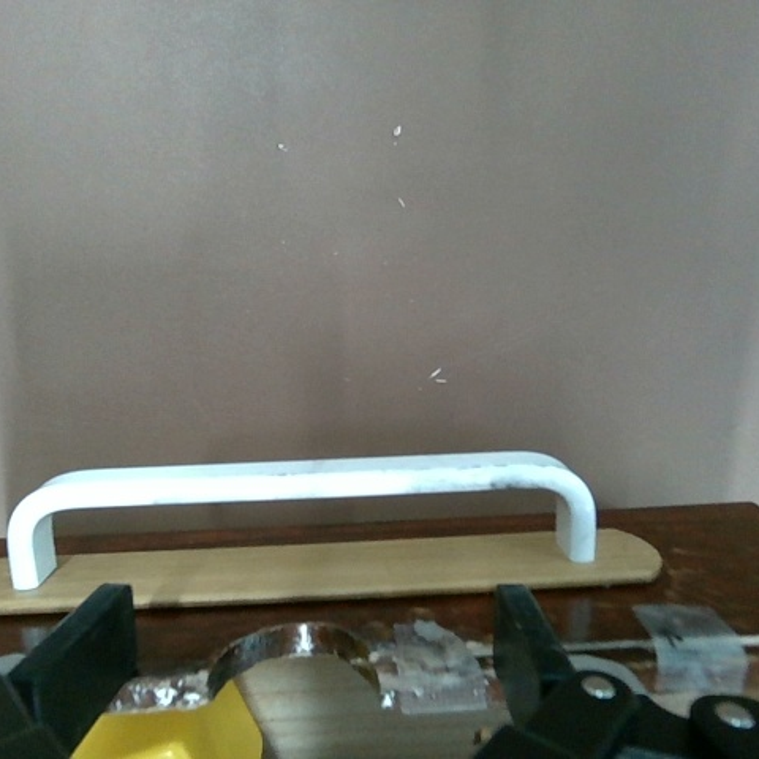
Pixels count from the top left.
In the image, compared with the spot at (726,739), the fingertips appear higher.
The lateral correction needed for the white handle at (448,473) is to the right.
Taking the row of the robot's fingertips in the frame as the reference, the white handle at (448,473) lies above it.
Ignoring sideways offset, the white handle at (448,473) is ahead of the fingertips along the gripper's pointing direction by 1.7 inches.
